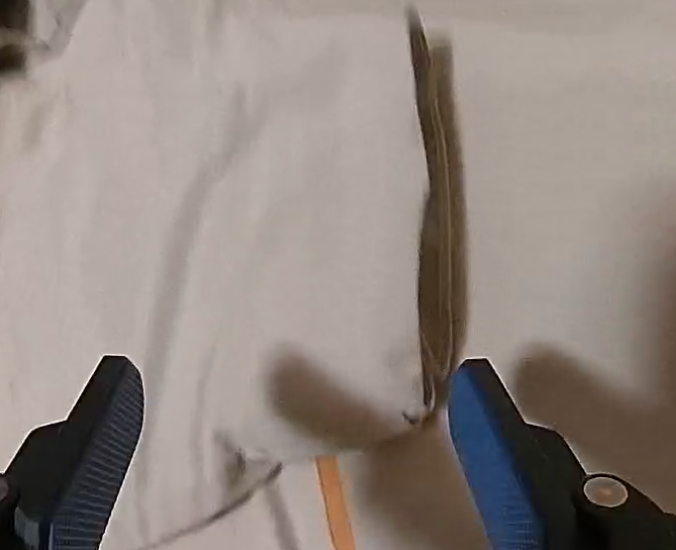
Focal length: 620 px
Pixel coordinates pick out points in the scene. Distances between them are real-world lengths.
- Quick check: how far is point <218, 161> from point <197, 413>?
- 3.1 in
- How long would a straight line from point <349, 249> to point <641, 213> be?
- 2.9 in
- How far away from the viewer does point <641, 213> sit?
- 4.9 in
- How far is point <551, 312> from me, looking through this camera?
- 5.3 in
